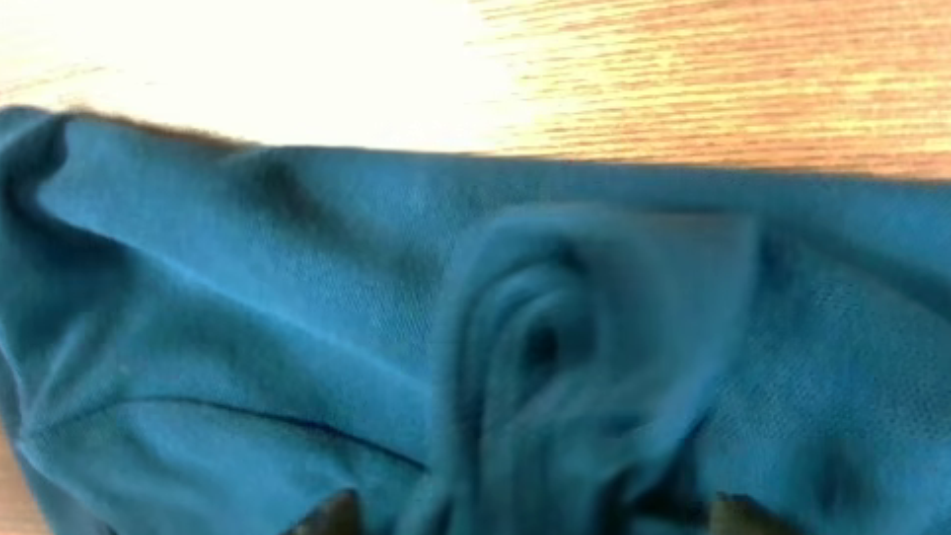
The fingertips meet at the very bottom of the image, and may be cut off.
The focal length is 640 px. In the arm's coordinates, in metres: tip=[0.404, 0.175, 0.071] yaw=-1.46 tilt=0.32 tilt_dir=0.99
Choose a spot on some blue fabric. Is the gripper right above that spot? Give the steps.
Blue fabric: pixel (533, 346)
Going straight down, the gripper lands at: (610, 388)
Error right in the picture ≈ -0.019 m
Error up in the picture ≈ 0.007 m
Picture right, in the arm's axes = (cos(yaw), sin(yaw)) = (cos(-1.46), sin(-1.46)) = (0.111, -0.994)
Picture up, in the arm's axes = (-sin(yaw), cos(yaw)) = (0.994, 0.111)
Move = error right × picture right + error up × picture up = -0.019 × (0.111, -0.994) + 0.007 × (0.994, 0.111) = (0.005, 0.020) m
Goal = tip + move = (0.404, 0.175) + (0.005, 0.020) = (0.409, 0.195) m
Length of the move = √(0.005² + 0.020²) = 0.021 m
Lined up (within 0.02 m)? 0.021 ≥ 0.02, so no
